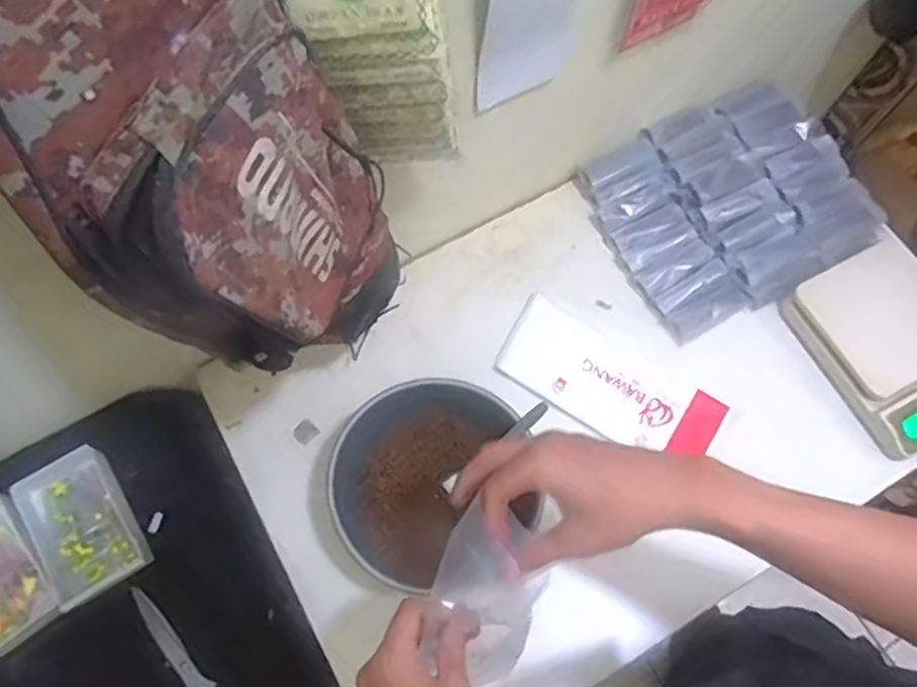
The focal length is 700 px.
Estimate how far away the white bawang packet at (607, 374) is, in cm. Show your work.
Edge pixels: (511, 329), (709, 447)
Actual span ~ 25.6 cm
Span in pixels = sqrt((709 - 511)**2 + (447 - 329)**2) = 230 px
Distance from the camera = focal length * actual span / span in pixels = 700 * 25.6 / 230 = 77.9 cm
